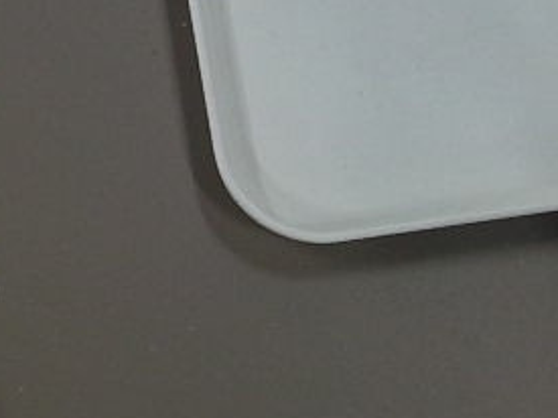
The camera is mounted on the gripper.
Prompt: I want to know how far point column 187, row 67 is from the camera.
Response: Roughly 31.9 centimeters from the viewpoint.

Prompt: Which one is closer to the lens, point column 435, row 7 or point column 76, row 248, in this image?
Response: Point column 76, row 248, I think.

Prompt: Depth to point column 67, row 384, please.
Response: 28.5 centimeters or so.

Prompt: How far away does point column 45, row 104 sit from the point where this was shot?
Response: I'd estimate 30.7 centimeters.

